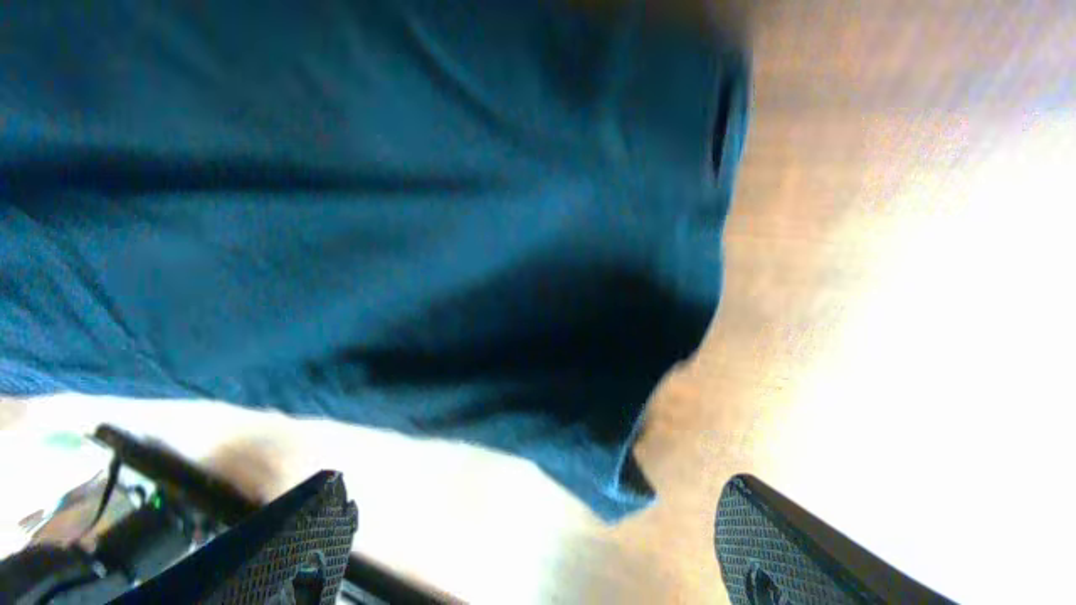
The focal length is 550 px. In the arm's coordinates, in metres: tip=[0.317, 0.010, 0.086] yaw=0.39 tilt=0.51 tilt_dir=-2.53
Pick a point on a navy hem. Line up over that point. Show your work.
Navy hem: at (338, 202)
Where the gripper would land: (686, 273)
Error right in the picture: about -0.125 m
Error up in the picture: about 0.007 m
Picture right, in the arm's axes = (cos(yaw), sin(yaw)) = (cos(0.39), sin(0.39)) = (0.925, 0.380)
Picture up, in the arm's axes = (-sin(yaw), cos(yaw)) = (-0.380, 0.925)
Move = error right * picture right + error up * picture up = -0.125 * (0.925, 0.380) + 0.007 * (-0.380, 0.925) = (-0.118, -0.041) m
New position = tip + move = (0.317, 0.010) + (-0.118, -0.041) = (0.199, -0.031) m
Length of the move = sqrt((-0.118)^2 + (-0.041)^2) = 0.125 m
Already lined up (within 0.02 m)? 0.125 >= 0.02, so no
